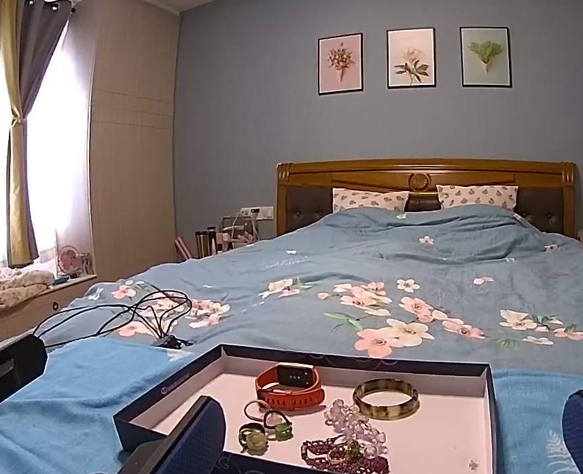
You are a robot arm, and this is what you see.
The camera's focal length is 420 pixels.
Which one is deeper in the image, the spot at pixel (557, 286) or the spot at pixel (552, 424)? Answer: the spot at pixel (557, 286)
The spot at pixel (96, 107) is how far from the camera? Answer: 240.3 centimetres
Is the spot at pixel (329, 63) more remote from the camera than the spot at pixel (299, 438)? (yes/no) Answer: yes
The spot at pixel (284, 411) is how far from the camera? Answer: 36.2 centimetres
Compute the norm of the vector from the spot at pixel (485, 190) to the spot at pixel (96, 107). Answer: 239.6 centimetres
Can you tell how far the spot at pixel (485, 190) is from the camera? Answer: 200.5 centimetres
